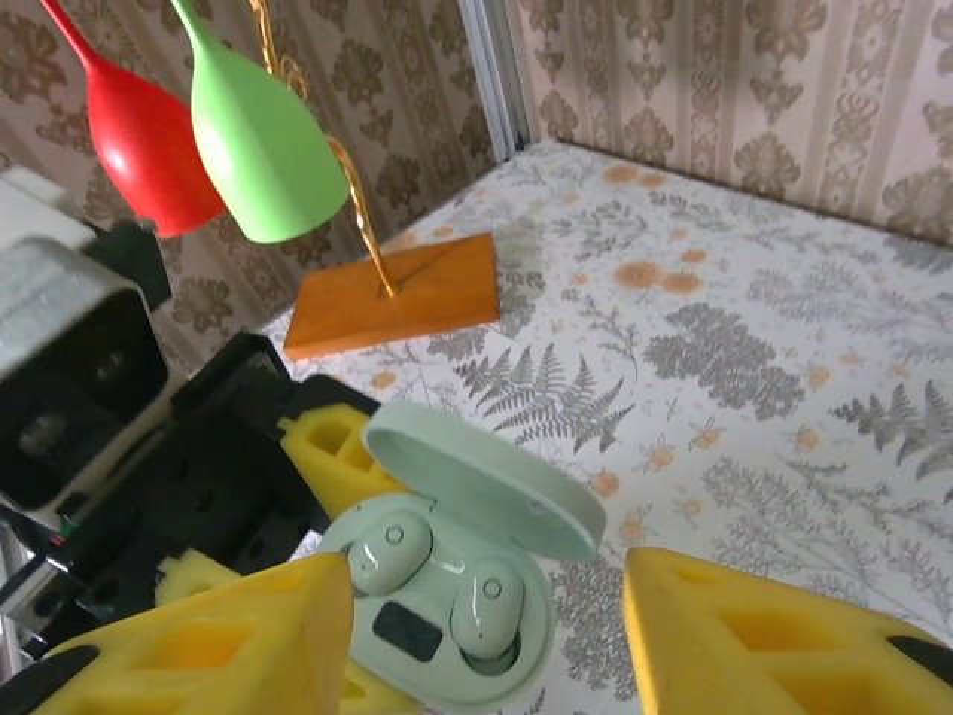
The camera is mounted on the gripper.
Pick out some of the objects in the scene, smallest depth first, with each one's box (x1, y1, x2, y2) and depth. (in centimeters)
- green plastic spoon: [171, 0, 348, 243]; 35.1 cm
- red plastic spoon: [40, 0, 225, 238]; 40.1 cm
- gold hook wooden stand: [249, 0, 499, 359]; 56.7 cm

